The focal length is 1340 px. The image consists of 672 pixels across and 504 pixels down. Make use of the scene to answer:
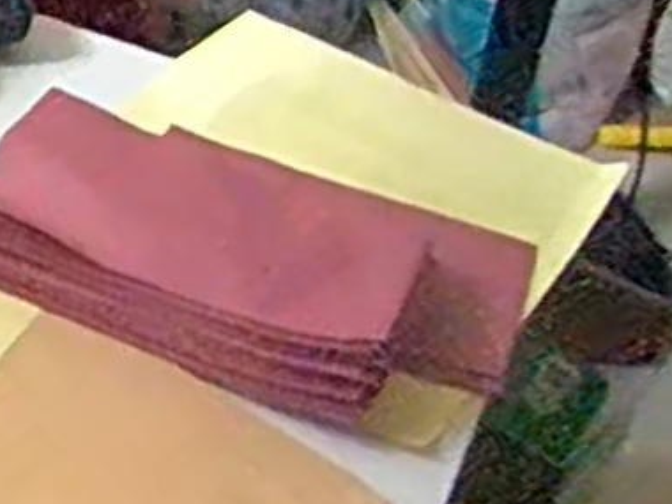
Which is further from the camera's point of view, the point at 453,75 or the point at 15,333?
the point at 453,75

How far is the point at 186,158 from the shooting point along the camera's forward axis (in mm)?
589

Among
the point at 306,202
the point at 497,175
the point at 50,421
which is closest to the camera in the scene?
the point at 50,421

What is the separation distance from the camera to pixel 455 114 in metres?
0.694

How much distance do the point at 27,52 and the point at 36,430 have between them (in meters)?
0.243

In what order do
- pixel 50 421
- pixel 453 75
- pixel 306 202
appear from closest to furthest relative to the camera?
pixel 50 421
pixel 306 202
pixel 453 75

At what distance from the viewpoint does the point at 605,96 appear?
1.575 metres

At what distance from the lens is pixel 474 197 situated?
669 mm

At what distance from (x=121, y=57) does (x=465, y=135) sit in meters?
0.181

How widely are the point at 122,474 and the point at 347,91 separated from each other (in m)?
0.282

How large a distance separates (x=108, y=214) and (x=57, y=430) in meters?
0.096

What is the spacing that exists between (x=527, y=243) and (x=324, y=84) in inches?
5.82

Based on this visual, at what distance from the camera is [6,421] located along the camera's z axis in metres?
0.491

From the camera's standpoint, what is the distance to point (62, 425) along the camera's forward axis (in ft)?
1.622

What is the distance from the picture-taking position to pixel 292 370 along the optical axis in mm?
509

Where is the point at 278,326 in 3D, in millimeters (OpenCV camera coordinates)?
(-22, 29, 513)

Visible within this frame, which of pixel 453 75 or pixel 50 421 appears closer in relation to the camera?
pixel 50 421

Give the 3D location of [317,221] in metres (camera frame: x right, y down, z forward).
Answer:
(-0.008, -0.013, 0.581)

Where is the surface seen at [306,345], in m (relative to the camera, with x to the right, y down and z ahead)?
(-0.011, 0.036, 0.509)

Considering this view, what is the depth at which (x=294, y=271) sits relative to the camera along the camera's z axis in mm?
546

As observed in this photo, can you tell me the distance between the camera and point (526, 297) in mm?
590

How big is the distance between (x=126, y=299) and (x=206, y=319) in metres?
0.033
